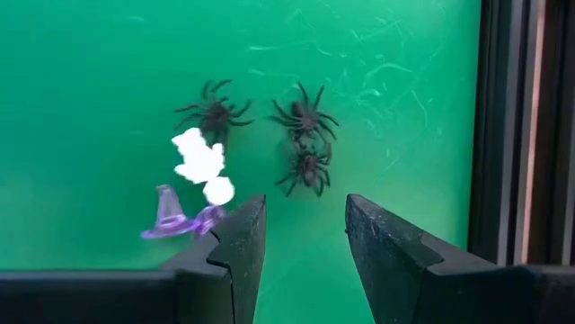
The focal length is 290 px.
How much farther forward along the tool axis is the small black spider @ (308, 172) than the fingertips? I'd say 0.04 metres.
